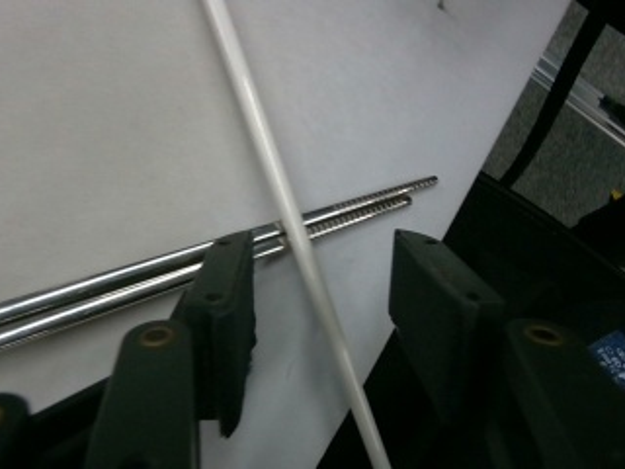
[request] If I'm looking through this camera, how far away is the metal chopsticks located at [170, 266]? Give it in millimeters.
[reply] 119 mm.
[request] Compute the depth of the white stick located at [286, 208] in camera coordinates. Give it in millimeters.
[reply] 131 mm.
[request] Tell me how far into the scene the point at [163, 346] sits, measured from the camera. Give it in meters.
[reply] 0.063 m.
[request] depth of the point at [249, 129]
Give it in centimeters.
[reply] 13.6 cm.
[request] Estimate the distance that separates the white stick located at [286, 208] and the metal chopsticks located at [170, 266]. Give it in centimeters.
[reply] 3.9 cm.
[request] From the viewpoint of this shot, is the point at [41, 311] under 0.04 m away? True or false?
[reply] False.
